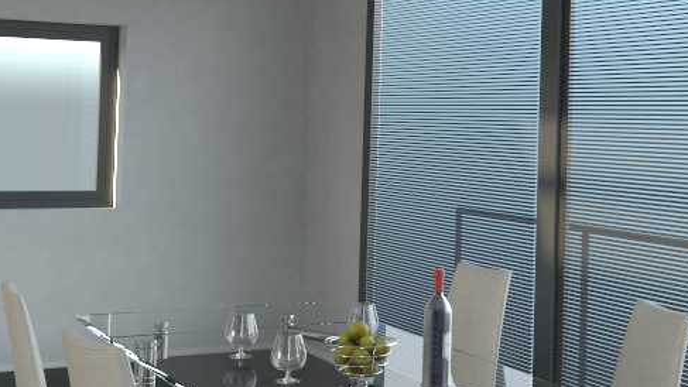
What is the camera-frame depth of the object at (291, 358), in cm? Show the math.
Opposite edges: (289, 331), (289, 385)
Actual span across the line of sight ≈ 15.0 cm
Apparent span = 385 - 331 = 54 px
Focal length ≈ 1250 px
Depth = focal length · actual span / apparent span = 1250 · 15.0 / 54 = 347.2 cm
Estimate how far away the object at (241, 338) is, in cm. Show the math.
Opposite edges: (241, 310), (241, 360)
Actual span across the line of sight ≈ 15.2 cm
Apparent span = 360 - 310 = 50 px
Depth = focal length · actual span / apparent span = 1250 · 15.2 / 50 = 380.0 cm
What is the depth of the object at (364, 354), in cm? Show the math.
Opposite edges: (332, 341), (396, 341)
Actual span across the line of sight ≈ 17.9 cm
Apparent span = 396 - 332 = 64 px
Depth = focal length · actual span / apparent span = 1250 · 17.9 / 64 = 349.6 cm
